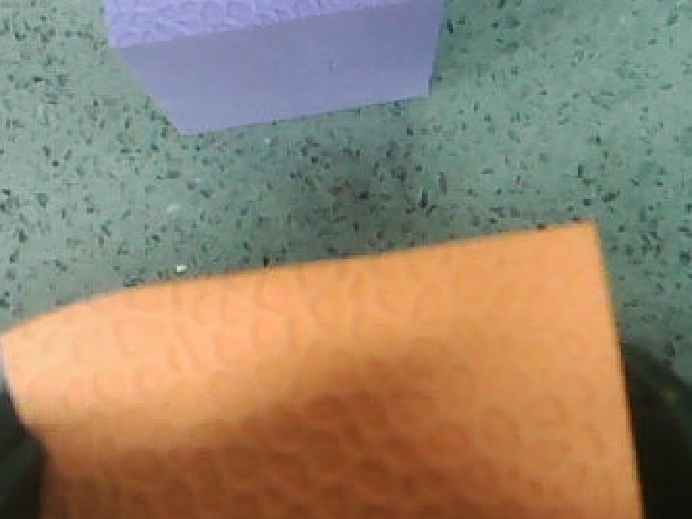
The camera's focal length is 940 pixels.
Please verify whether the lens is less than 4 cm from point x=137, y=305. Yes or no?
no
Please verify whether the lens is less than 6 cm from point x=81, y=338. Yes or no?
no
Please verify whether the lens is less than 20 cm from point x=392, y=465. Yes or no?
yes
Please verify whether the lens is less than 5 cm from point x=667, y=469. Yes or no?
no
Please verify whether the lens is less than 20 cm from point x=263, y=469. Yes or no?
yes
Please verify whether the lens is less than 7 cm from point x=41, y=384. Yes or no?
no
